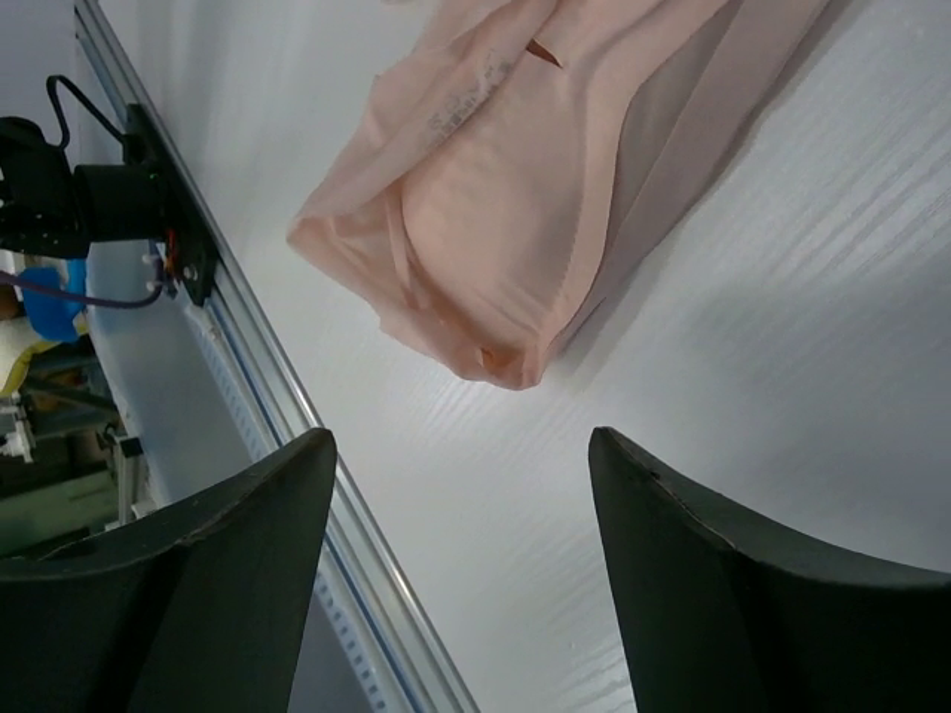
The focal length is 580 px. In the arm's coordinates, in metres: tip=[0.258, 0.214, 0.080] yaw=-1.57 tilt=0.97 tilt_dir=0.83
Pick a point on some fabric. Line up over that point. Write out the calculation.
Fabric: at (520, 162)
Where the gripper would land: (620, 381)
Gap right in the image ≈ -0.024 m
Gap up in the image ≈ 0.069 m
Image right, in the arm's axes = (cos(yaw), sin(yaw)) = (cos(-1.57), sin(-1.57)) = (0.001, -1.000)
Image up, in the arm's axes = (-sin(yaw), cos(yaw)) = (1.000, 0.001)
Move = gap right * image right + gap up * image up = -0.024 * (0.001, -1.000) + 0.069 * (1.000, 0.001) = (0.069, 0.024) m
New position = tip + move = (0.258, 0.214) + (0.069, 0.024) = (0.327, 0.238) m
Distance to move = sqrt(0.069^2 + 0.024^2) = 0.073 m
Lined up before the move (within 0.02 m)? 0.073 >= 0.02, so no
